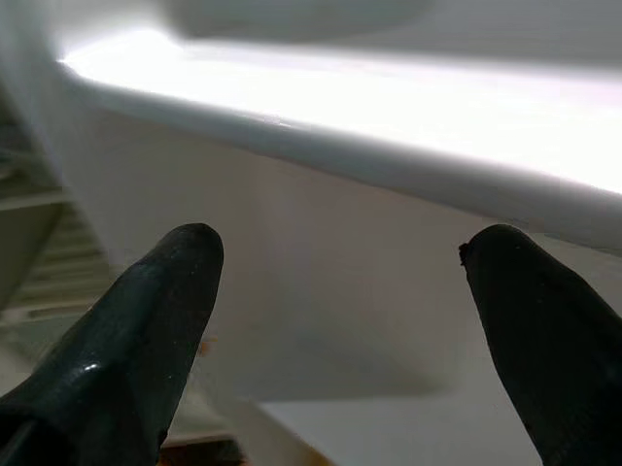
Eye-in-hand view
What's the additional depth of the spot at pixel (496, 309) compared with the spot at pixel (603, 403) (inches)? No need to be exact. About 1 in.
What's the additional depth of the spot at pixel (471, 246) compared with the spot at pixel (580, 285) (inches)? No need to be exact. About 1 in.
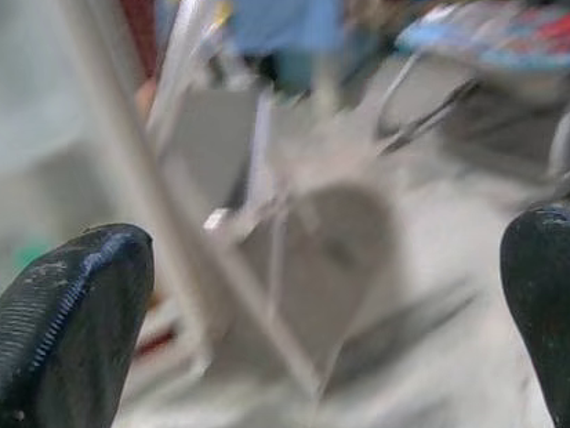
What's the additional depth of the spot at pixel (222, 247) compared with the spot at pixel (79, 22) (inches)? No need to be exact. About 13 in.
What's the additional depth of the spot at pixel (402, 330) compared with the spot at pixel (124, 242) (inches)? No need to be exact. About 37 in.
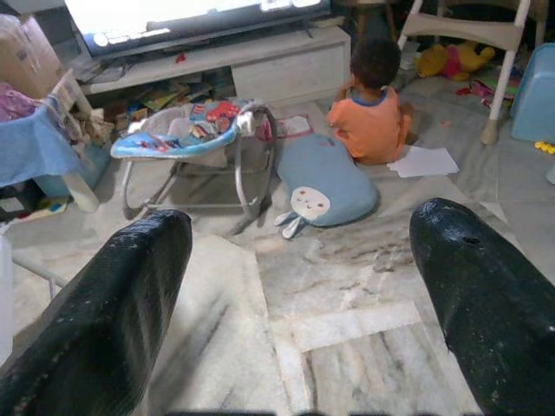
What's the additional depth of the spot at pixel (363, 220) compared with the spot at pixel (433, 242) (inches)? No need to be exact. About 41 in.
